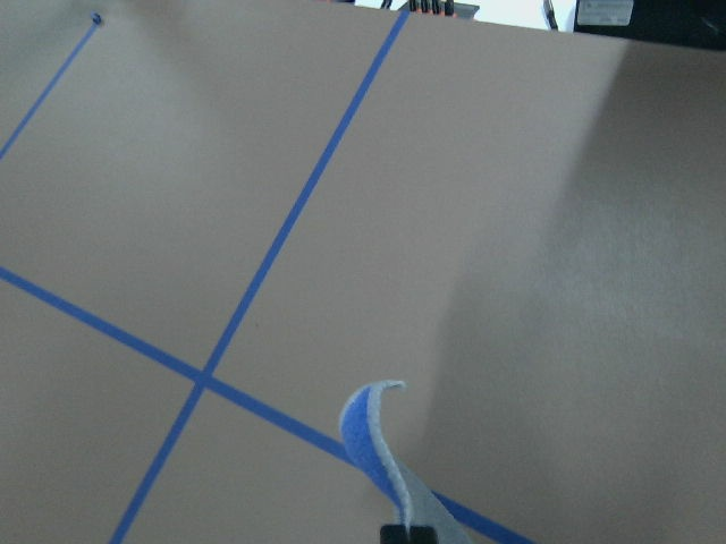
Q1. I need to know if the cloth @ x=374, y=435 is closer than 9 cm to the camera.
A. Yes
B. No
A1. B

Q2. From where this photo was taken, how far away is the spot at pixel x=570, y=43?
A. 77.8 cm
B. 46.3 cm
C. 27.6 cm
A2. B

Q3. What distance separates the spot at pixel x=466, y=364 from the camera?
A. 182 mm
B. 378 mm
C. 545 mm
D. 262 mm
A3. B

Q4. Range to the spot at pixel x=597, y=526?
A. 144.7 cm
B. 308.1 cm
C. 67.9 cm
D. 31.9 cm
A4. D

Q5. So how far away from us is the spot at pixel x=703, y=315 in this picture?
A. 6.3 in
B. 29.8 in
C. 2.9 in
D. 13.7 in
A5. D

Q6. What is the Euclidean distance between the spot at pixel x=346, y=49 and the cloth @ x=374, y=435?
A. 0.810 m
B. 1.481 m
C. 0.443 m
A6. C

